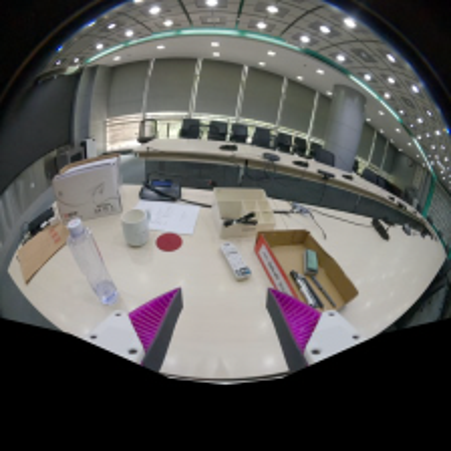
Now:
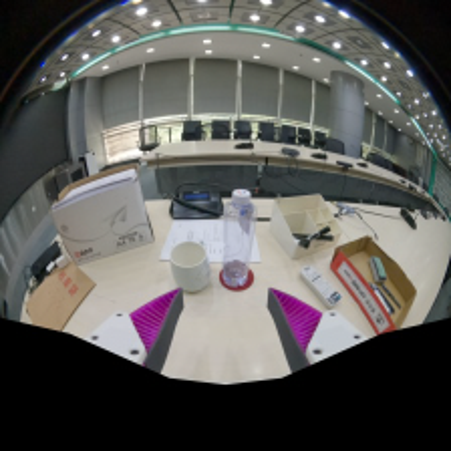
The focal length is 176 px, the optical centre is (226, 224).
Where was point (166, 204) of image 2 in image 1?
[138, 187]
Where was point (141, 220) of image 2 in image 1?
[113, 194]
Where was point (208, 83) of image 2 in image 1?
[212, 84]
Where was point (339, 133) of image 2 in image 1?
[333, 146]
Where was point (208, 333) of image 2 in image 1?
[134, 274]
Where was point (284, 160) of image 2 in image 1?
[263, 163]
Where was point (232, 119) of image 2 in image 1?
[230, 122]
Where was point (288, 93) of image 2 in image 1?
[289, 102]
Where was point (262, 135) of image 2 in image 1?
[257, 141]
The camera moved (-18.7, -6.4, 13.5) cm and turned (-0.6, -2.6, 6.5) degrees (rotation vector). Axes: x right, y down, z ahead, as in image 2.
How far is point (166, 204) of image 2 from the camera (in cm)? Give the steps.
In image 1: (138, 187)
Lens distortion: too large to triangulate
Depth ≈ 75.5 cm
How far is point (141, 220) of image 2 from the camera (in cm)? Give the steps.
In image 1: (113, 194)
Lens distortion: too large to triangulate
Depth ≈ 48.3 cm
